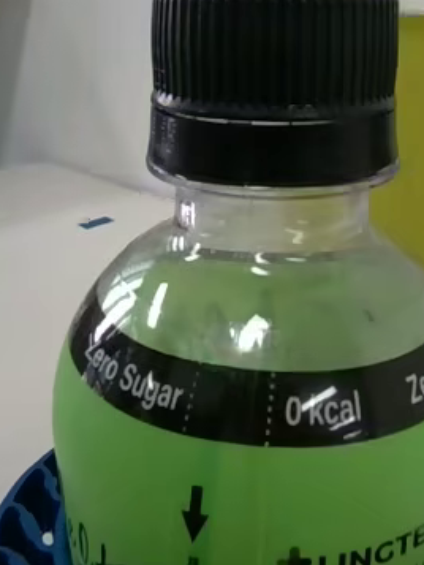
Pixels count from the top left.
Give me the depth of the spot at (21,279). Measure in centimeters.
55.4 cm.
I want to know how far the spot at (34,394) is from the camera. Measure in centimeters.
40.2 cm.
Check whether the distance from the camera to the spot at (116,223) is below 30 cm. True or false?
False.
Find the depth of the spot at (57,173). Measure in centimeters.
85.3 cm.
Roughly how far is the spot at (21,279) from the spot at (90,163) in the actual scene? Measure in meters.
0.318 m.
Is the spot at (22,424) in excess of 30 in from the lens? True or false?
False.
